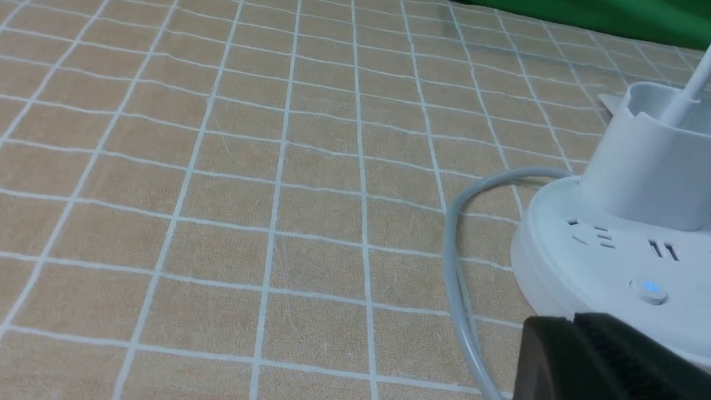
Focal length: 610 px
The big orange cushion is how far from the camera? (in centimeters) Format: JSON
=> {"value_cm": null}
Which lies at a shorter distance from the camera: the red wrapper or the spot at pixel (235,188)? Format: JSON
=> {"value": null}
